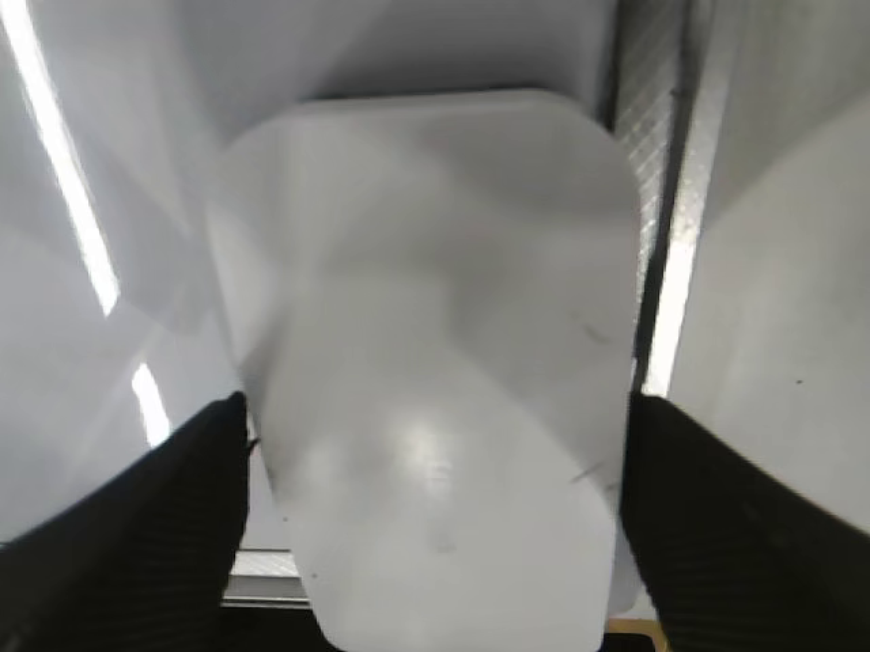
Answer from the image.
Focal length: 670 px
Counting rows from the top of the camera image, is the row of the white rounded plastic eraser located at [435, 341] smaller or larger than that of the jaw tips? smaller
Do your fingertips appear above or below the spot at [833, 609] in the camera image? above
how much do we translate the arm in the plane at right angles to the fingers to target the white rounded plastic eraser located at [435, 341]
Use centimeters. right: 0.1 centimetres, up: 2.2 centimetres
